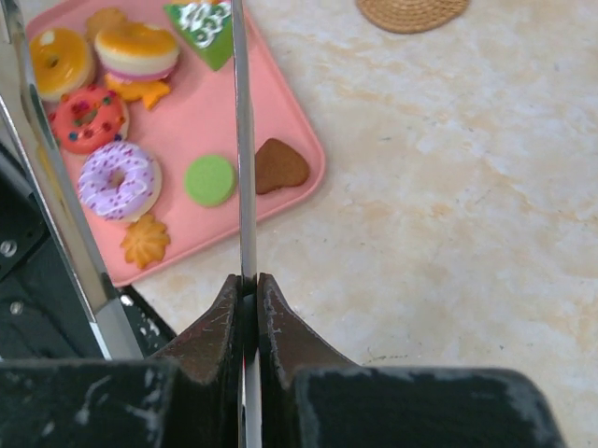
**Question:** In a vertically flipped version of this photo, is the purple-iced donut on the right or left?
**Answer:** left

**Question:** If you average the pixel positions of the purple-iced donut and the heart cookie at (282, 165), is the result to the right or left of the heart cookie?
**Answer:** left

